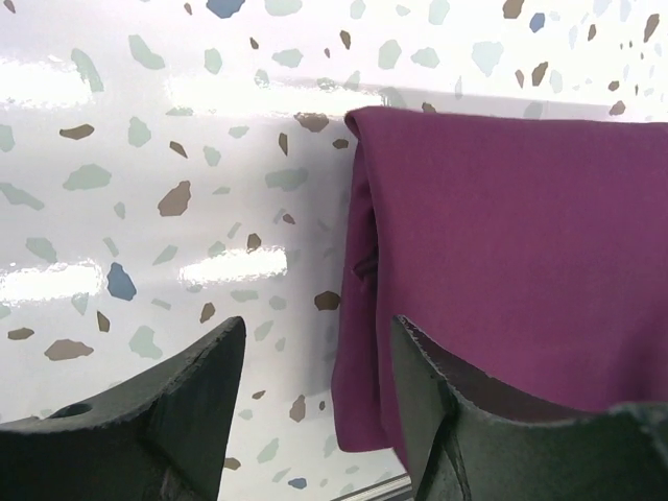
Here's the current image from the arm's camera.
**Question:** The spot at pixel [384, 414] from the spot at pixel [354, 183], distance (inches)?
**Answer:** 5.1

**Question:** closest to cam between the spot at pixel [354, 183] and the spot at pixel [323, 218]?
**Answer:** spot at pixel [354, 183]

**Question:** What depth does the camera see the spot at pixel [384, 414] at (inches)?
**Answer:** 9.0

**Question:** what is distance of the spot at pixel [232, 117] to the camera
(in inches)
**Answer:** 8.6

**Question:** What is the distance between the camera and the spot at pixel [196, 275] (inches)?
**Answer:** 9.1

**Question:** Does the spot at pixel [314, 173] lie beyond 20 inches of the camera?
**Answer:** No

